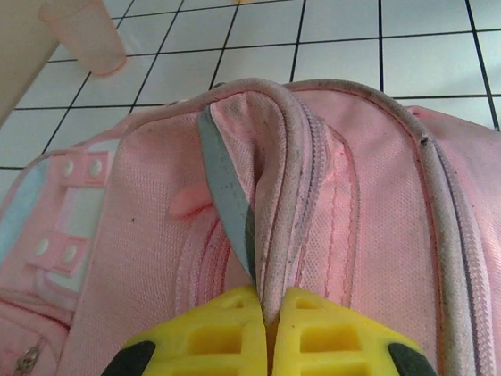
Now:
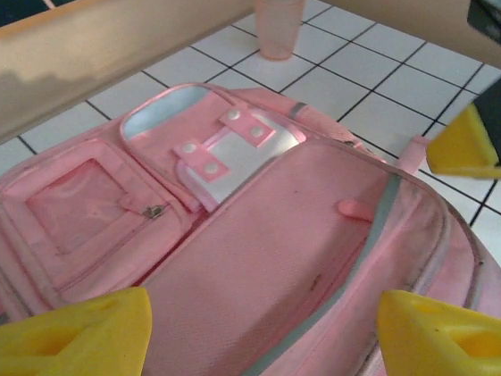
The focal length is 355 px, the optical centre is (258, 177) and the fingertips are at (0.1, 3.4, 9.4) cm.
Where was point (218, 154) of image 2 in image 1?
[72, 229]
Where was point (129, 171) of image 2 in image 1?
out of view
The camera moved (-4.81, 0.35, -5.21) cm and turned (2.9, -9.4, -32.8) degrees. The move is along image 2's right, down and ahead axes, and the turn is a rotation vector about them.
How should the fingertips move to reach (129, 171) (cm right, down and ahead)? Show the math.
Match in image 1: out of view, so can't triangulate
Estimated depth ~ 31.9 cm
Right of the camera = (x - centre x) * depth / focal length = (129 - 258) * 31.9 / 355 = -11.6 cm
Down from the camera = (y - centre y) * depth / focal length = (171 - 177) * 31.9 / 355 = -0.5 cm
Offset = (right, down, depth) - fingertips = (-11.6, -0.5, 31.9) - (0.1, 3.4, 9.4) = (-11.7, -3.9, 22.5) cm
If I closed now, would that point be between the fingertips? no
